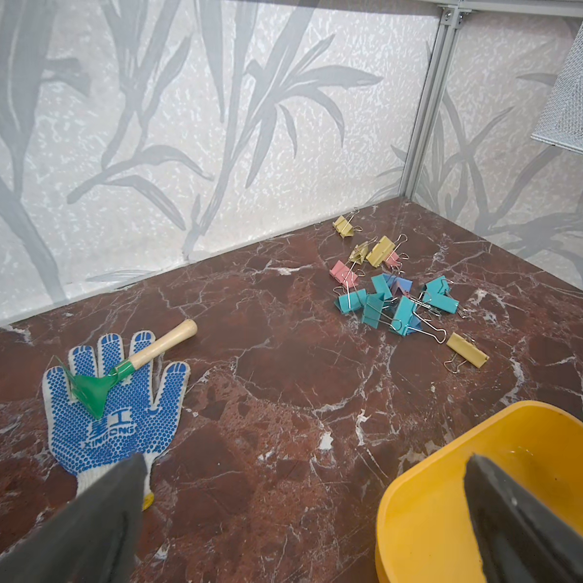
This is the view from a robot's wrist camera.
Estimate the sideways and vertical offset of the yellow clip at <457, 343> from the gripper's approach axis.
Move the gripper 22.4cm right and 18.9cm down.
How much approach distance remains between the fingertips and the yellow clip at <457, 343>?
That'd be 32.4cm.
